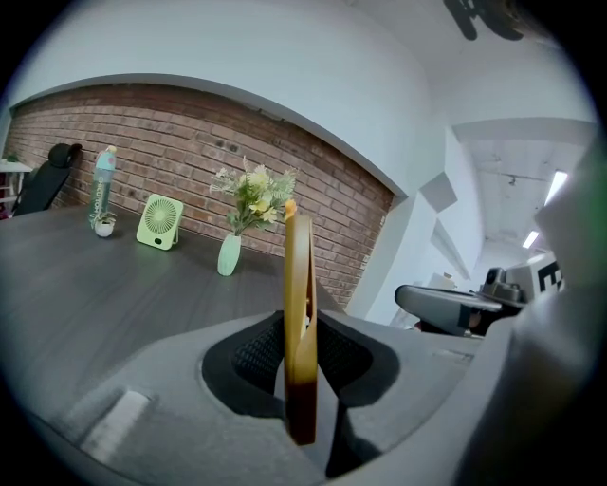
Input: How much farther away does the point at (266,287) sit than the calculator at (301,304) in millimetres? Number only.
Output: 343
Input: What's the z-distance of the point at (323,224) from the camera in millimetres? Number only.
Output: 822
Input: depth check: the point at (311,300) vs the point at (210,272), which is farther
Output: point at (210,272)
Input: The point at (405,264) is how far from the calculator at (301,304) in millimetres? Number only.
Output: 1091
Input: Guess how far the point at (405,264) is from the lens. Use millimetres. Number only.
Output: 884
